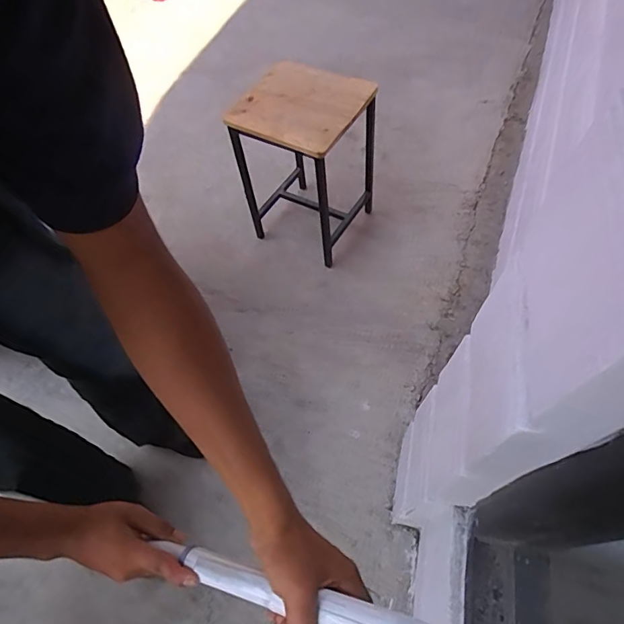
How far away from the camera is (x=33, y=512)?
0.464 metres

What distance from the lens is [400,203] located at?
59.88 inches

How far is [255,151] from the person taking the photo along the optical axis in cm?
163.2

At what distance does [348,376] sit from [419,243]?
489mm

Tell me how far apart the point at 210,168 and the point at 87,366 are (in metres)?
1.116

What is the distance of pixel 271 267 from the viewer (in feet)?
4.587

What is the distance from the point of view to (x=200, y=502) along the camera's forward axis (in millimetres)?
1068

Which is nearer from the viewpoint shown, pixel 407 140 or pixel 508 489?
pixel 508 489

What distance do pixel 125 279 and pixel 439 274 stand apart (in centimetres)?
111.1

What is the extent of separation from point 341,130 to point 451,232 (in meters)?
0.546

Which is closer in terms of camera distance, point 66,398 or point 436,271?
point 66,398

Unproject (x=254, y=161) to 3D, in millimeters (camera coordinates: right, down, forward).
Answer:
(-205, -538, 1636)

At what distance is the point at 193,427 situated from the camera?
39.8cm

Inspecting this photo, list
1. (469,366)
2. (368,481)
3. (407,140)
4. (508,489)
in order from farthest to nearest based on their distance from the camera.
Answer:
(407,140)
(368,481)
(469,366)
(508,489)

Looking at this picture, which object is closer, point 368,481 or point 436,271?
point 368,481

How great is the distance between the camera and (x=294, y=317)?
130.6 centimetres

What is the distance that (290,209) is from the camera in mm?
1470

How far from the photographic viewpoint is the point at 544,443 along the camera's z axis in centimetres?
41.4

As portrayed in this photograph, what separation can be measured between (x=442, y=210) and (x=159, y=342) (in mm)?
1269

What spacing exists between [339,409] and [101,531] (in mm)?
734

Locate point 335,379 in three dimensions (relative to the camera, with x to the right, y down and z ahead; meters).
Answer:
(0.061, 0.177, 1.201)

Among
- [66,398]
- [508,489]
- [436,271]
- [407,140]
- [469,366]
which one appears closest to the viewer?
[508,489]

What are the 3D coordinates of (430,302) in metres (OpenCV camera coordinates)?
(0.335, -0.028, 1.297)
